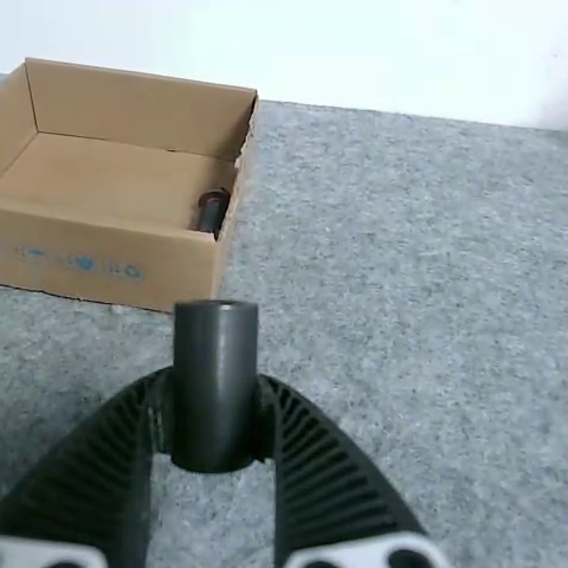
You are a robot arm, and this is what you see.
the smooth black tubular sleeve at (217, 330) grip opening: 0.019 metres
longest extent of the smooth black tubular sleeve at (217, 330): 0.038 metres
